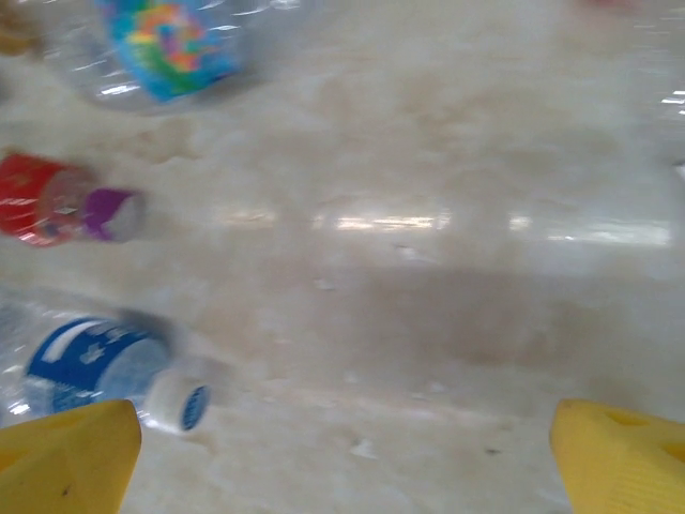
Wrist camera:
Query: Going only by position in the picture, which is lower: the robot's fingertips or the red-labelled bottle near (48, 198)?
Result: In the picture, the robot's fingertips appear lower than the red-labelled bottle near (48, 198).
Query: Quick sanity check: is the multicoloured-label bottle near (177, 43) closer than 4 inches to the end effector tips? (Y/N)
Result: N
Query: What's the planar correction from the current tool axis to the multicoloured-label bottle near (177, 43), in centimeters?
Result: It's 7.7 centimeters to the left and 7.9 centimeters up in the gripper's frame.
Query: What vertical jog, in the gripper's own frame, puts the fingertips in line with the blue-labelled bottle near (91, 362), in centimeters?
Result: The up/down offset of the blue-labelled bottle near (91, 362) from the tool axis, in the tool frame, is 7.2 centimeters down.
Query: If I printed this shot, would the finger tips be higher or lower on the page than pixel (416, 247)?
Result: The finger tips are lower in the shot.
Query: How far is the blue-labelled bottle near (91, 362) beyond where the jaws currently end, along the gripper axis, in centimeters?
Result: Around 10.8 centimeters to go.
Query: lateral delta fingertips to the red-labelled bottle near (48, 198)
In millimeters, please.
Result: About 166 millimeters to the left, I think.
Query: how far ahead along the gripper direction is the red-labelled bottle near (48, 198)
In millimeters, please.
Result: 159 millimeters more.
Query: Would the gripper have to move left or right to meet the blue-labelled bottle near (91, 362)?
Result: That's left.
